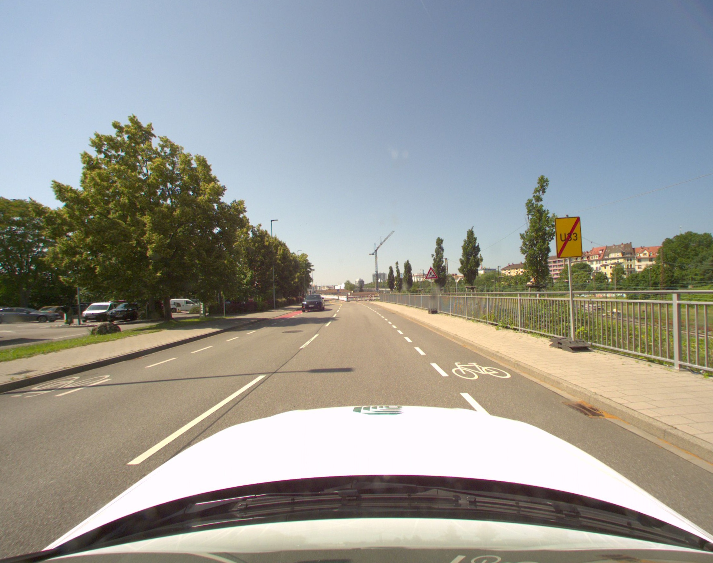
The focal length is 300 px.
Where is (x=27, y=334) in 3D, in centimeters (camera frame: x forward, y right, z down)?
(1955, -1986, 320)

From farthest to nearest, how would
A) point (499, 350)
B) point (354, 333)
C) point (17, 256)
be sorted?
point (17, 256) > point (354, 333) > point (499, 350)

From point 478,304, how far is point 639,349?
7535 mm

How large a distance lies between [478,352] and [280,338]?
23.2 feet

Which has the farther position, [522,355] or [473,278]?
[473,278]

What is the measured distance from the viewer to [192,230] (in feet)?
59.6

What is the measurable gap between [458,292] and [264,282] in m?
25.4

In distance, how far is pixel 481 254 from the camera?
1778 centimetres

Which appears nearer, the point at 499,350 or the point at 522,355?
the point at 522,355

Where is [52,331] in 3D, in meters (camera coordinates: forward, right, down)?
(20.81, -19.58, 3.23)

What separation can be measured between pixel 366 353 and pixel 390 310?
62.5 feet

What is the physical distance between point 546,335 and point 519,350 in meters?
2.40

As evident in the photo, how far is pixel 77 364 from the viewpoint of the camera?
758cm

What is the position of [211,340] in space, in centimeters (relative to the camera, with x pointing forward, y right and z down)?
(1163, -535, 221)

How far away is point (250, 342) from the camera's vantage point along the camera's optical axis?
10.4 meters

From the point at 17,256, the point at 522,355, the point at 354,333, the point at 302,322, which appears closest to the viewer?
the point at 522,355

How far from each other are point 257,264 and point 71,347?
24.5 meters

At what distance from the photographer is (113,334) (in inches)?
524

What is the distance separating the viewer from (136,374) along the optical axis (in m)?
6.52

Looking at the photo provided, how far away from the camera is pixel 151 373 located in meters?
6.61

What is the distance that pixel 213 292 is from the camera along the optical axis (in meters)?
20.7

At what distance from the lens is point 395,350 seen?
7973 mm

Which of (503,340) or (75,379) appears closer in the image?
(75,379)
